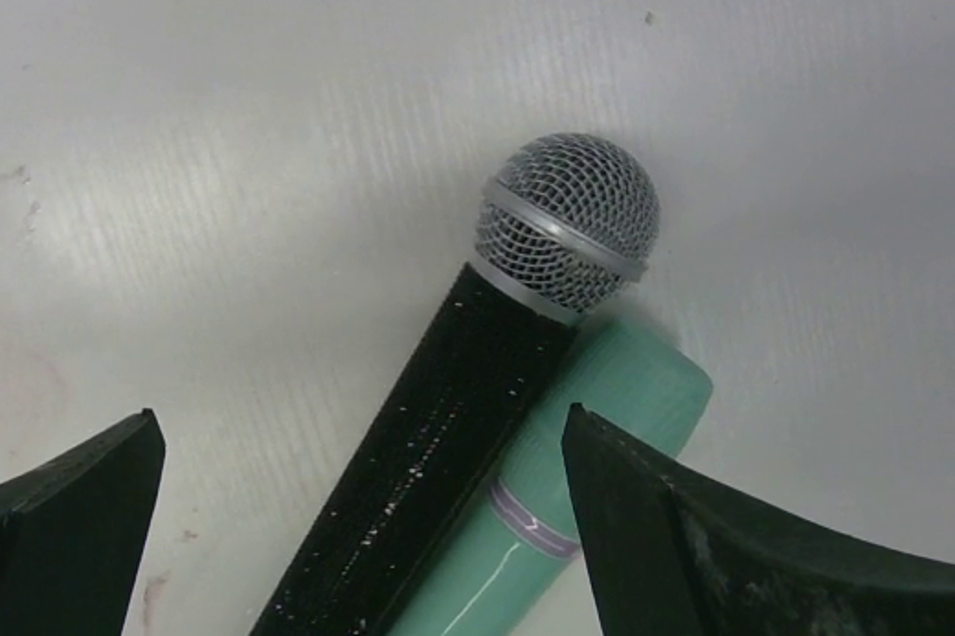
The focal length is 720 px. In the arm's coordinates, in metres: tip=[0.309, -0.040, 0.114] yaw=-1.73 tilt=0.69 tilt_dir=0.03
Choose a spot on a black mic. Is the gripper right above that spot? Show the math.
Black mic: pixel (566, 228)
Spot straight below the gripper: (408, 346)
Error right in the image ≈ 0.044 m
Error up in the image ≈ 0.039 m
Image right, in the arm's axes = (cos(yaw), sin(yaw)) = (cos(-1.73), sin(-1.73)) = (-0.159, -0.987)
Image up, in the arm's axes = (-sin(yaw), cos(yaw)) = (0.987, -0.159)
Move = error right · image right + error up · image up = 0.044 · (-0.159, -0.987) + 0.039 · (0.987, -0.159) = (0.031, -0.050) m
New position = tip + move = (0.309, -0.040) + (0.031, -0.050) = (0.340, -0.090) m
Length of the move = √(0.031² + (-0.050)²) = 0.059 m
Lined up (within 0.02 m)? 0.059 ≥ 0.02, so no
